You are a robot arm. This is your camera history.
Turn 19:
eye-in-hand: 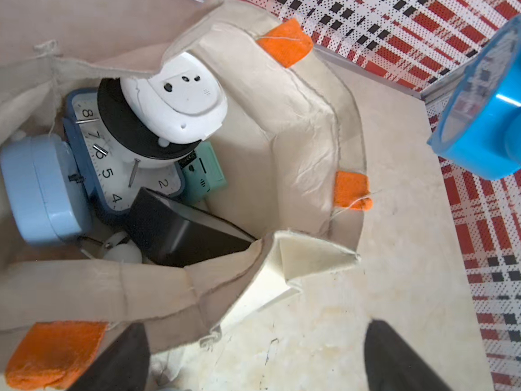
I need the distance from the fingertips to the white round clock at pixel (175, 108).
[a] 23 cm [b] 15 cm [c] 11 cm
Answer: [a]
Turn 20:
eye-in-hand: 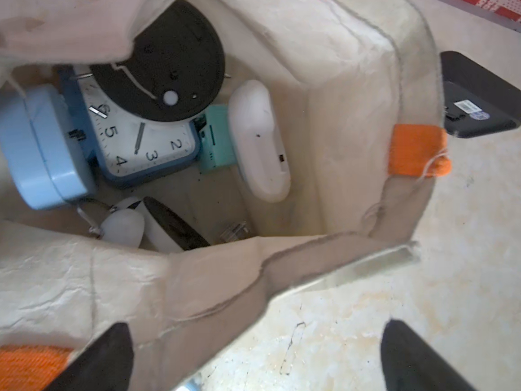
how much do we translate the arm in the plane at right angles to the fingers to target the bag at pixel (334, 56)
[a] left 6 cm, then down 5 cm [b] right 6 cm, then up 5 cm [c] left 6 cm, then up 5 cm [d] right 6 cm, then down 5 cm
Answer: [b]
